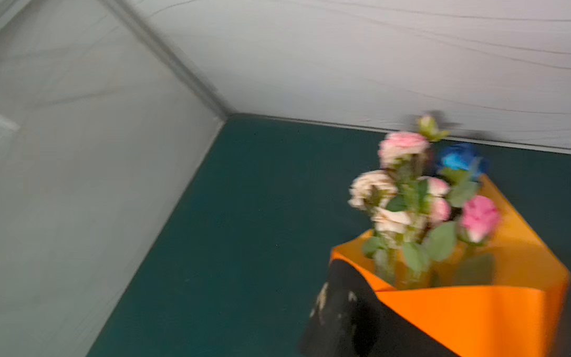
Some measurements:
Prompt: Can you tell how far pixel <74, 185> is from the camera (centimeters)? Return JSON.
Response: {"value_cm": 71.4}

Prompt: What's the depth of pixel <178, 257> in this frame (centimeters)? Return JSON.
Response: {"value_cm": 73.2}

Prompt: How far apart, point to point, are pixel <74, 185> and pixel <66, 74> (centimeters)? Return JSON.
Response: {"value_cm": 18.1}

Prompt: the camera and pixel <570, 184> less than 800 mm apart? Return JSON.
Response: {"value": true}

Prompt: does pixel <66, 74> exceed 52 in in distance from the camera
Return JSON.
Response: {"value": false}

